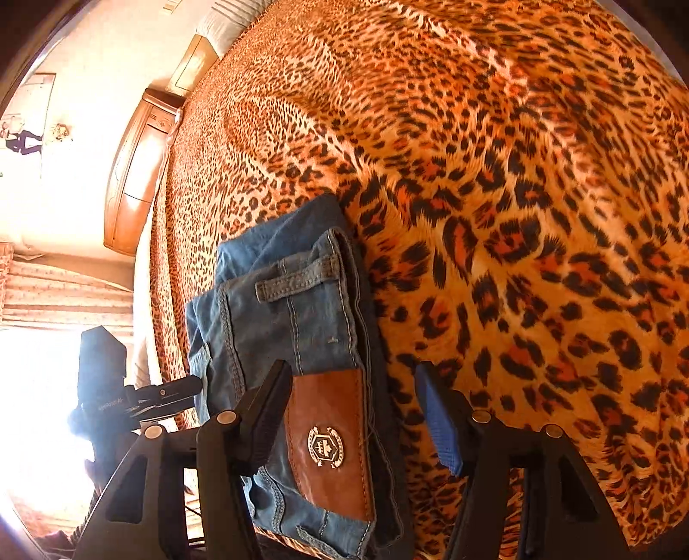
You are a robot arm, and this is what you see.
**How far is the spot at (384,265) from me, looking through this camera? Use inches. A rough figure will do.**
5 in

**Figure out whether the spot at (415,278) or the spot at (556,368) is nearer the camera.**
the spot at (556,368)

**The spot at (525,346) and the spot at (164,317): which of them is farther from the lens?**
the spot at (164,317)

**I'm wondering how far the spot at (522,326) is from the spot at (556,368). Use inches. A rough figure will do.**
1 in

